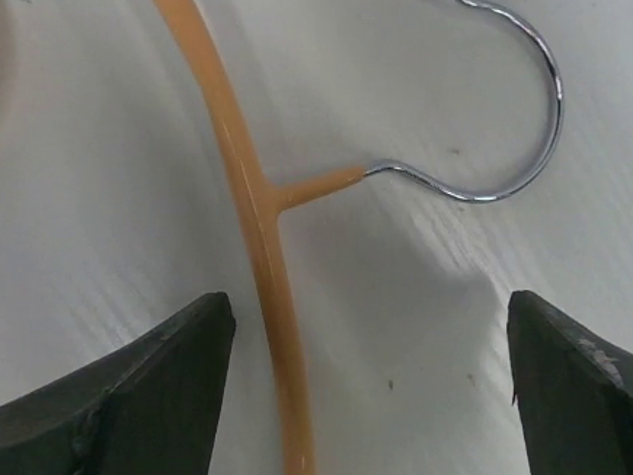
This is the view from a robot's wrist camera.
point-to-point distance the surface at 137,29–the surface at 265,171:
0.044 m
straight-line distance the surface at 560,123 to the surface at 603,292:
0.045 m
the surface at 265,171 z distance from camera:
0.153 m
